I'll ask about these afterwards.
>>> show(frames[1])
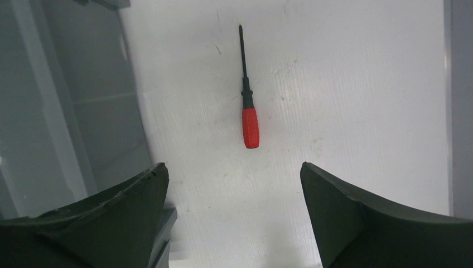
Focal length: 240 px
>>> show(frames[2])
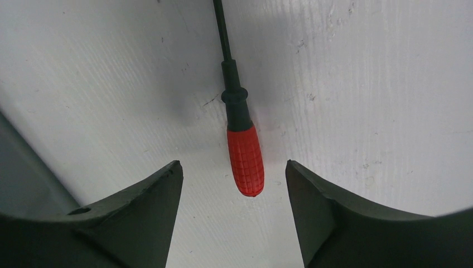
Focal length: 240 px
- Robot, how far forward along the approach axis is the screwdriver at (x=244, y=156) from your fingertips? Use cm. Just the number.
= 0.8
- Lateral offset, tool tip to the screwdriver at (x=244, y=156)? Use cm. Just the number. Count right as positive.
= 0.7
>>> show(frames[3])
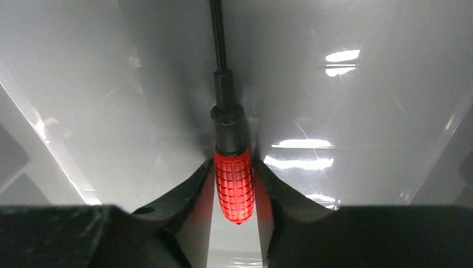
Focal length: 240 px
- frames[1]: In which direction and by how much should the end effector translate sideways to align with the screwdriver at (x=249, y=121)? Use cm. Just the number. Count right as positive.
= 2.0
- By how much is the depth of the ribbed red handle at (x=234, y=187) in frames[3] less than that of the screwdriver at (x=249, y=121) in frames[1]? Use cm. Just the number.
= 18.6
